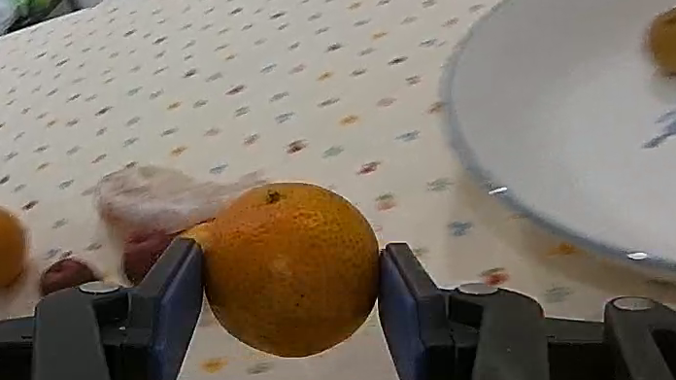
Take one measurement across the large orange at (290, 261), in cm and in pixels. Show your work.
Actual size ≈ 3.4 cm
Edges: (290, 183), (290, 356)
Size in pixels = 356 − 183 = 173 px
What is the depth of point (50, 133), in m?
0.421
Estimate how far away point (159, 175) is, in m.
0.312
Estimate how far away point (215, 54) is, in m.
0.446
